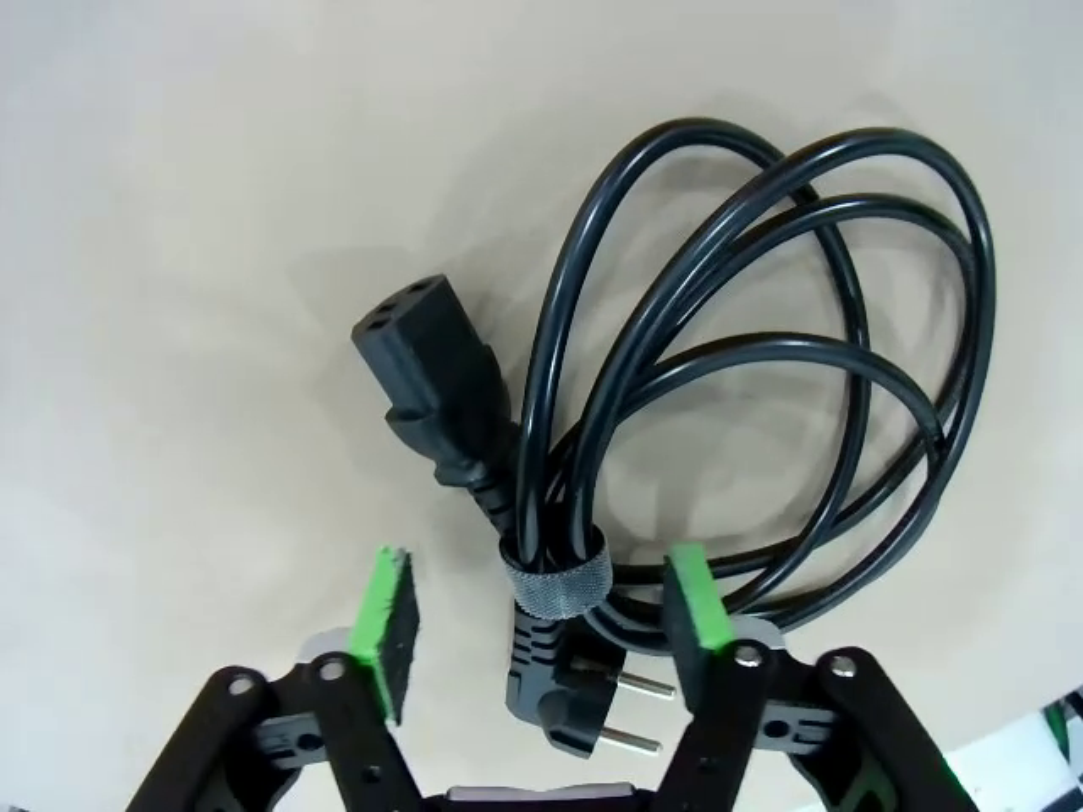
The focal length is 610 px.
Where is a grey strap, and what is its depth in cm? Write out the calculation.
Position in the image: (555, 577)
Edge pixels: (513, 589), (610, 579)
Size in the image = √((610 − 513)² + (589 − 579)²) = 98 px
Real size ≈ 2.2 cm
Depth = focal length × real size / size in the image = 610 × 2.2 / 98 = 13.7 cm
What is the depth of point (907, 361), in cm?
14.8
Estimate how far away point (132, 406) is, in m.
0.134
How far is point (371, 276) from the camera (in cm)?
12.8
